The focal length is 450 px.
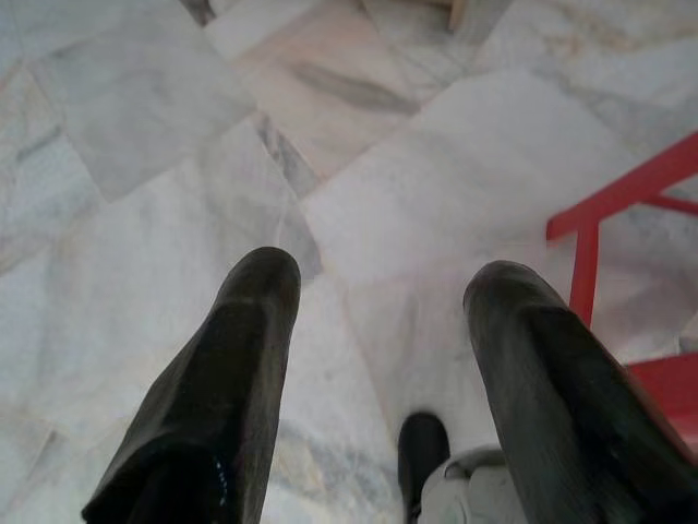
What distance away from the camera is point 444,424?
62.0 cm

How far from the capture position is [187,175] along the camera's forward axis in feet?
2.512

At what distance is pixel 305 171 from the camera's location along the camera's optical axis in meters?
0.750

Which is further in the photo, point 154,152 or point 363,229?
point 154,152

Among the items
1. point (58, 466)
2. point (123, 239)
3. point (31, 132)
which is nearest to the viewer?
point (58, 466)

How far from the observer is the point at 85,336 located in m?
0.684

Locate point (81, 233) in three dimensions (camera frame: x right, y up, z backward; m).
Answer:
(-0.465, 0.054, -0.741)

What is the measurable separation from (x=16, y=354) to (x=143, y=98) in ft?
1.611

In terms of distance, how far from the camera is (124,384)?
65.9cm

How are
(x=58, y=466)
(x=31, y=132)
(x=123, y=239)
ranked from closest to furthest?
(x=58, y=466), (x=123, y=239), (x=31, y=132)

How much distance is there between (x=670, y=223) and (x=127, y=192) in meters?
0.895

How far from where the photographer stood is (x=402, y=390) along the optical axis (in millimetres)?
635

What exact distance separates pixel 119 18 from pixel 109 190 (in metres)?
0.382

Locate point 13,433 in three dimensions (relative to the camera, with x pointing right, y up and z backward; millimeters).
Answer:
(-504, -248, -646)

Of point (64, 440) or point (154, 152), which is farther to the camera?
point (154, 152)

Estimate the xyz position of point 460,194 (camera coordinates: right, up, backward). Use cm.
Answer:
(17.3, 11.5, -72.3)

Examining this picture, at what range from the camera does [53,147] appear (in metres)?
0.802

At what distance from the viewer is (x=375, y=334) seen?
66.0 centimetres

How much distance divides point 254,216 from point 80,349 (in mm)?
339

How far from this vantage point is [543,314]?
0.073 metres

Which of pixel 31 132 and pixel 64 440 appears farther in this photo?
pixel 31 132

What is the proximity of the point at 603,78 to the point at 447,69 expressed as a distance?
28.3 centimetres
